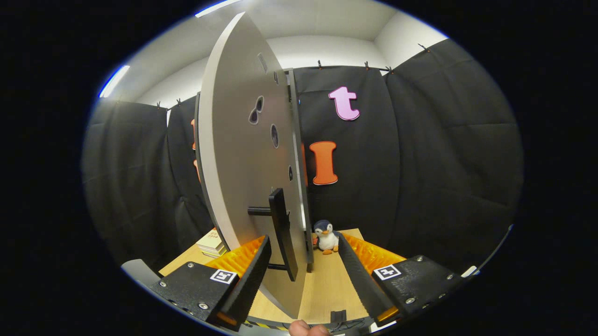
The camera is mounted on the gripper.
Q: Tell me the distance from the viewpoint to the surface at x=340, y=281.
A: About 18in
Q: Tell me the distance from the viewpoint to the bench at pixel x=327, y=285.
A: About 17in
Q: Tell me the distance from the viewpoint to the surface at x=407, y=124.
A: About 29in
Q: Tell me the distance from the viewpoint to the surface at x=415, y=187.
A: About 29in
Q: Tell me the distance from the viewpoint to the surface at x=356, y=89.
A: About 31in
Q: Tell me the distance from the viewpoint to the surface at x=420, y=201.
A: About 28in
